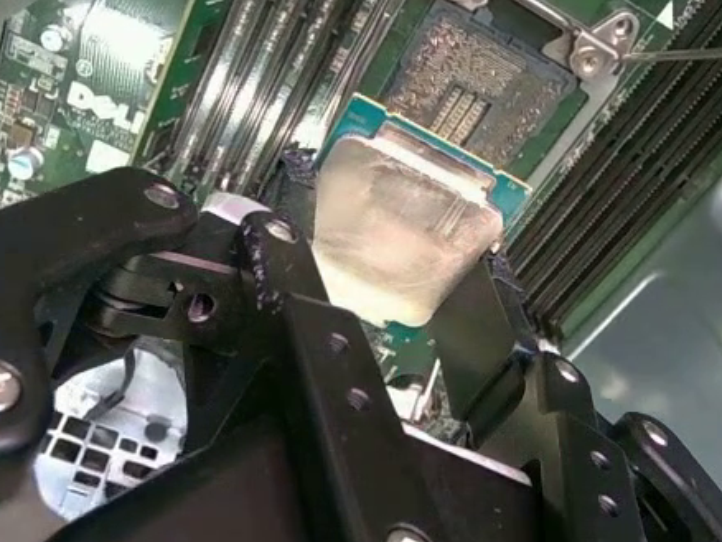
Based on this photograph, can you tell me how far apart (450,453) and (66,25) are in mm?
175

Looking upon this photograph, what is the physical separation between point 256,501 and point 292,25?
0.157m

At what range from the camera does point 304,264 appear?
10.8cm

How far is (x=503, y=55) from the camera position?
0.195 metres

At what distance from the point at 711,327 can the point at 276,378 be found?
169mm

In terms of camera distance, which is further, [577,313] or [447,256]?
[577,313]

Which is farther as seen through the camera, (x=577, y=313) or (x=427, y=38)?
(x=577, y=313)

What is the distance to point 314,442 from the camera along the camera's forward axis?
71 millimetres

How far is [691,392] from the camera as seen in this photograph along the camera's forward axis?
20.2 cm

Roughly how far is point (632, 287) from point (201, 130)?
16.3cm

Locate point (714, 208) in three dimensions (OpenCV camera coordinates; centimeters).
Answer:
(12.0, -2.1, 22.3)

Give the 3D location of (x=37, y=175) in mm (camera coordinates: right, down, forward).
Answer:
(-111, -33, 220)

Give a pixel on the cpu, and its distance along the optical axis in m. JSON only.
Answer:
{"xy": [403, 221], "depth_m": 0.144}

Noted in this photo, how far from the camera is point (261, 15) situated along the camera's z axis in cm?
18.9

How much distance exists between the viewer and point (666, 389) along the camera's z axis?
0.210m

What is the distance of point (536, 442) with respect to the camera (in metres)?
0.100

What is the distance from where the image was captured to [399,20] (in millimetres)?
192

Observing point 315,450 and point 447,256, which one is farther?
point 447,256
